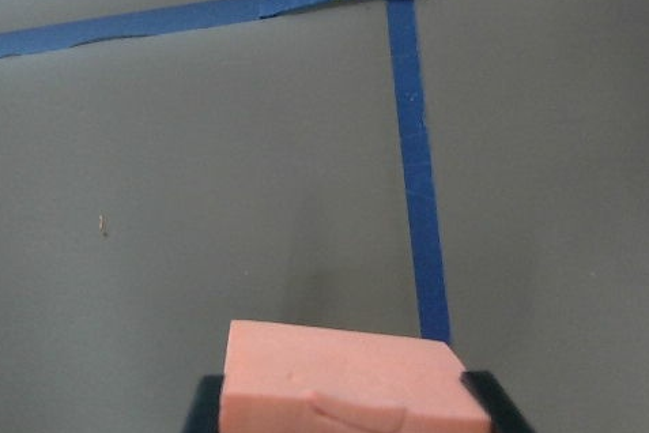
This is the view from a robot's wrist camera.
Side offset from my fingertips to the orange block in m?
0.004 left
